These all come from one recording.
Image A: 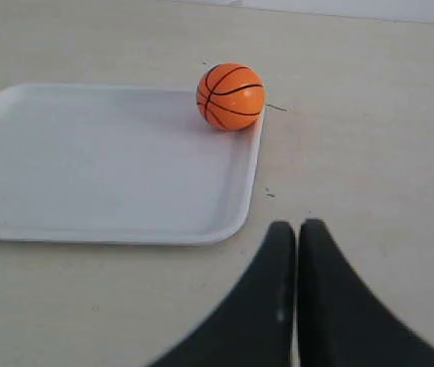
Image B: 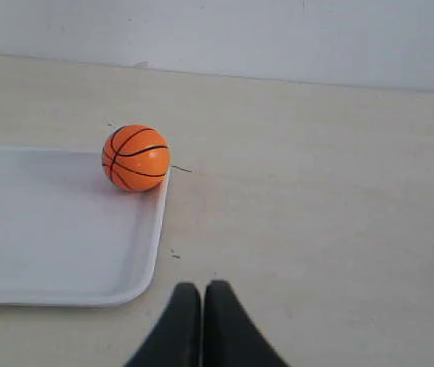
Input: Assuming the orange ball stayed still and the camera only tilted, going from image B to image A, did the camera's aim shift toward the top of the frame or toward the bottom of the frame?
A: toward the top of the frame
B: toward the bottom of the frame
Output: B
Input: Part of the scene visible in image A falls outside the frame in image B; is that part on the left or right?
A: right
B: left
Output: B
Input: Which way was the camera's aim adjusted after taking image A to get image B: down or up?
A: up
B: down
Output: A
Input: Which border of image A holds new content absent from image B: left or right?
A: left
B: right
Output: A
